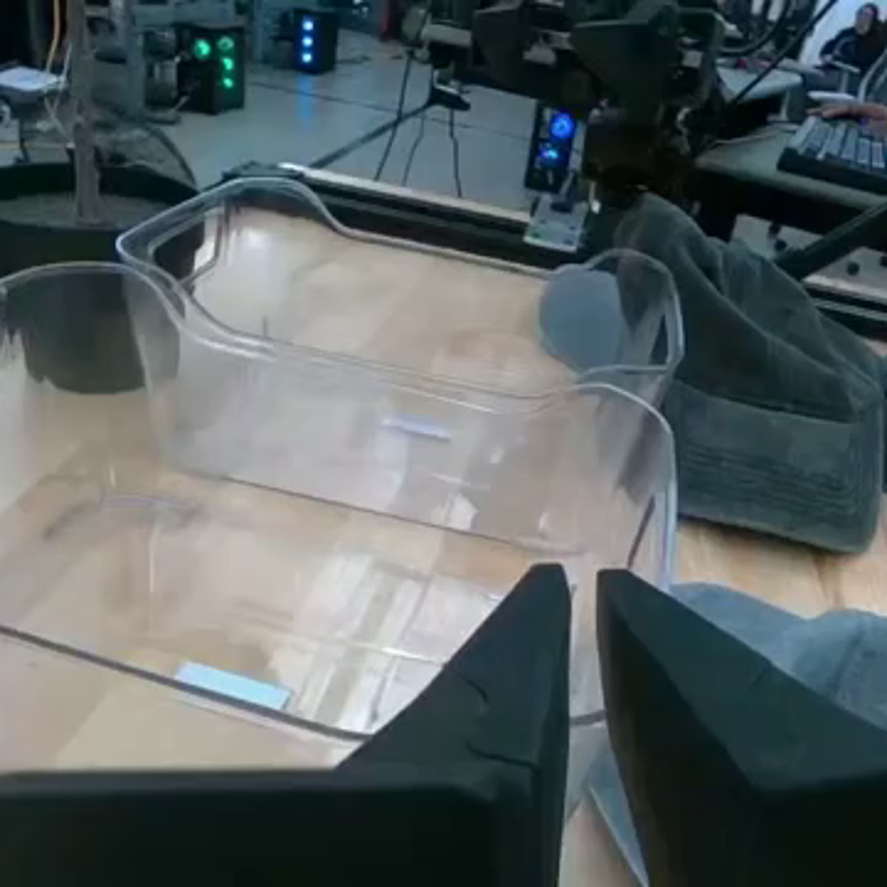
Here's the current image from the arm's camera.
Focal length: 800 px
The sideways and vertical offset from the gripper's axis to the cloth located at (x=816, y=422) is 16 centimetres right and 7 centimetres down.
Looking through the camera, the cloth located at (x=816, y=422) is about 42 centimetres away.
